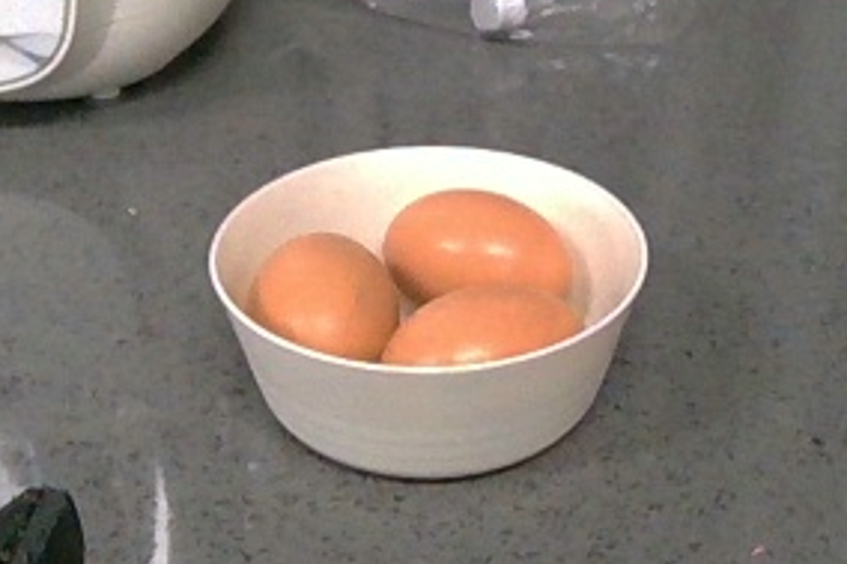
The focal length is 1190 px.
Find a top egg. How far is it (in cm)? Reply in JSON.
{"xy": [457, 240], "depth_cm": 34.8}
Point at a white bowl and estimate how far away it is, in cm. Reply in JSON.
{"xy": [377, 419], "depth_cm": 29.5}
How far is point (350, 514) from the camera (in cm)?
30.4
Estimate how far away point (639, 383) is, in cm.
35.4
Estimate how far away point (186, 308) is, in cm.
38.9
